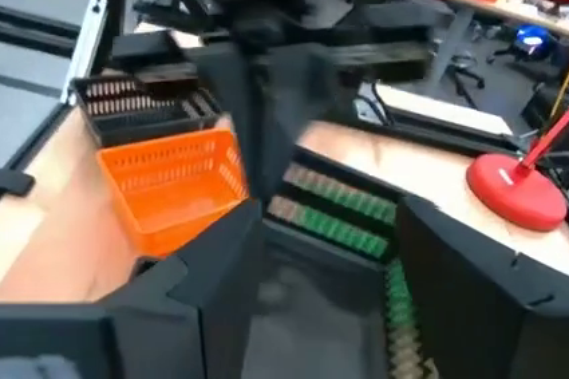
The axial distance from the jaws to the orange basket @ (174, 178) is 34.3 cm.
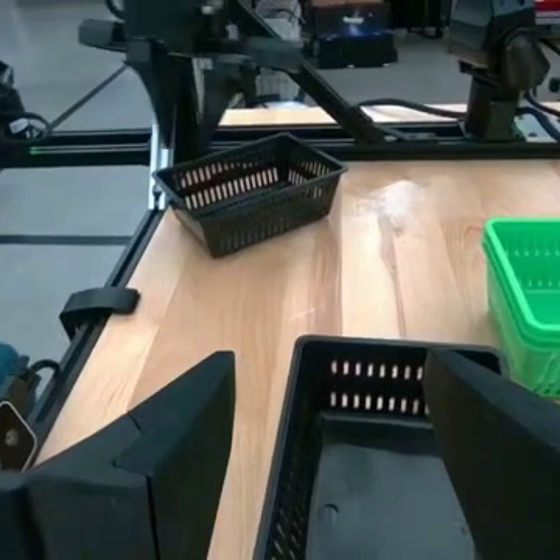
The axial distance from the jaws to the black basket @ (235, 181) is 43.5 cm.
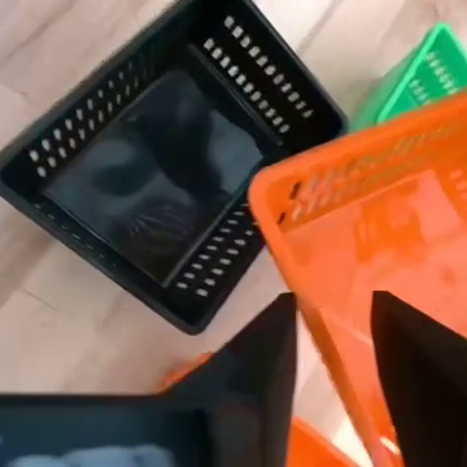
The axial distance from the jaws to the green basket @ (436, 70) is 24.9 cm.
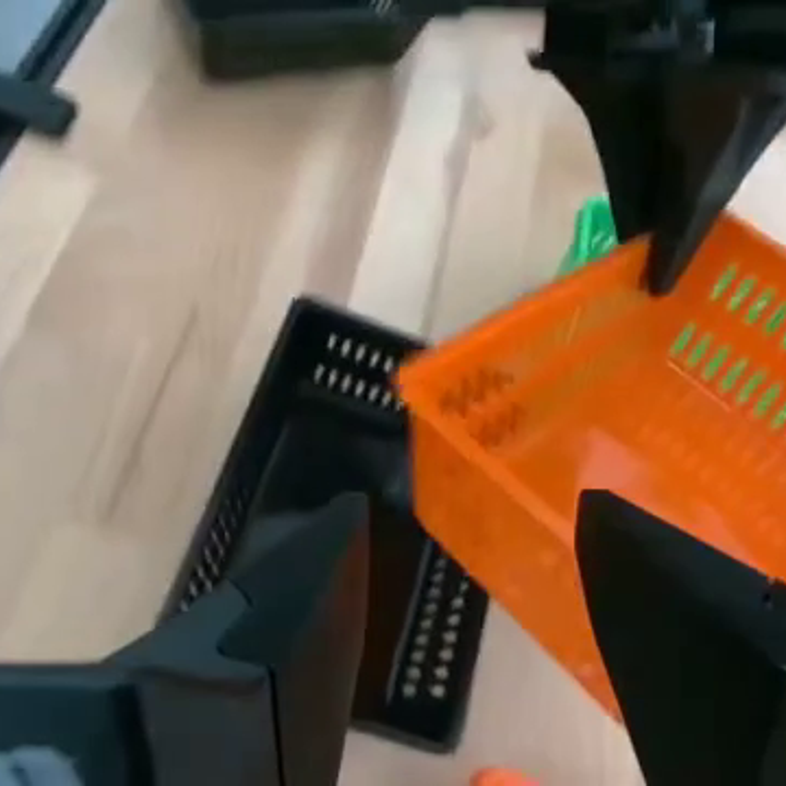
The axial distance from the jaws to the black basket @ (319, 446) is 20.5 cm.
